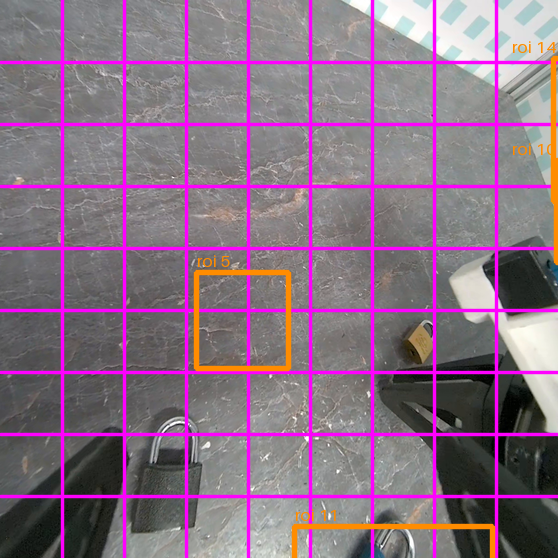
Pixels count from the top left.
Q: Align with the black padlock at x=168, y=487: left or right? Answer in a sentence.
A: In the photo, the black padlock at x=168, y=487 is found to the left of the gripper.
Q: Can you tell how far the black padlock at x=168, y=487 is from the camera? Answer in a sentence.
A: The camera sees the black padlock at x=168, y=487 at a depth of 16.7 centimeters.
